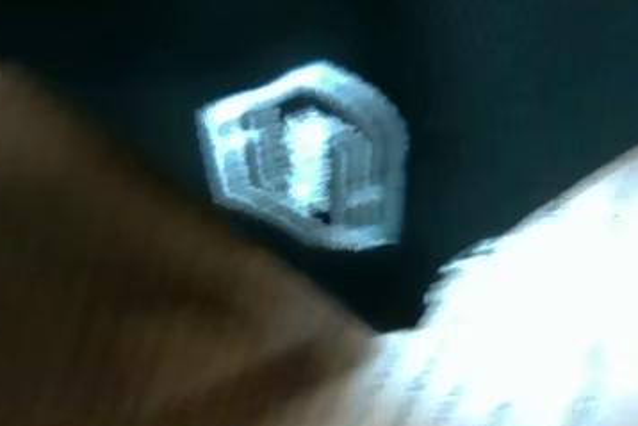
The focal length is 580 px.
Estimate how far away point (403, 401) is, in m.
0.128
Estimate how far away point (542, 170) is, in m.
0.119
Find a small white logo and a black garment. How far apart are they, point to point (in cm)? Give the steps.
Small white logo: pixel (302, 136), depth ≈ 10.7 cm
Black garment: pixel (544, 47), depth ≈ 11.3 cm
Gap in the image plane ≈ 5.1 cm
Depth gap = 11.3 − 10.7 = 0.6 cm
Straight-line distance = √(gap in the image plane² + depth gap²) = √(5.1² + 0.6²) = 5.1 cm
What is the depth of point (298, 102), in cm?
10.5
